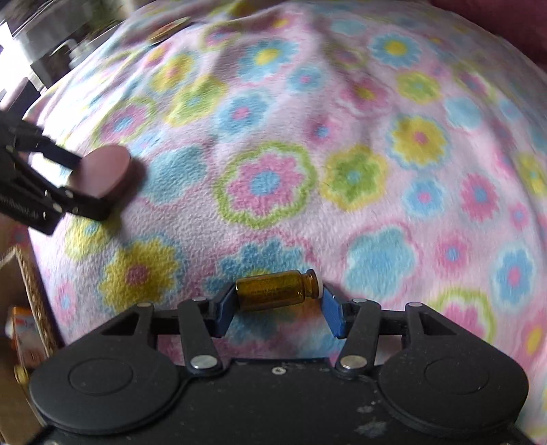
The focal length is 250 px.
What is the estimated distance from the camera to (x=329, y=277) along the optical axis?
0.539 ft

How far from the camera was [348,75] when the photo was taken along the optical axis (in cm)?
20.9

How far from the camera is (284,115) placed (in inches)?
8.08

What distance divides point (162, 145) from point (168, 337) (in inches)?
6.59

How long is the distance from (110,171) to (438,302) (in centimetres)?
26.8

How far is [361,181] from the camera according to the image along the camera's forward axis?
18.4 cm

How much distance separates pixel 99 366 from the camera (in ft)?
0.146

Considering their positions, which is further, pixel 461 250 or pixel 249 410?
pixel 461 250

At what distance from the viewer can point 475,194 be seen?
15.9 centimetres

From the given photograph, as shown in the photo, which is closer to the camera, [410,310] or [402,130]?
[410,310]

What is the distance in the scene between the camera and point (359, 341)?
6.5cm

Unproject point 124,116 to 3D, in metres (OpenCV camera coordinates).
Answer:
(-0.177, -0.125, 0.229)

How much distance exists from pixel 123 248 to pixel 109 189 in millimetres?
51

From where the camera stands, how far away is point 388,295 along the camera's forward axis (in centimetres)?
15.2

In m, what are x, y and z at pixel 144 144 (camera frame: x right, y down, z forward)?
(-0.133, -0.079, 0.214)

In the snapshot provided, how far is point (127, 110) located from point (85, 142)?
0.060m

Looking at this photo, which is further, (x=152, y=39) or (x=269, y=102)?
(x=152, y=39)

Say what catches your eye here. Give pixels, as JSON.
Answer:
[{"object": "small amber glass bottle", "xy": [273, 291]}]
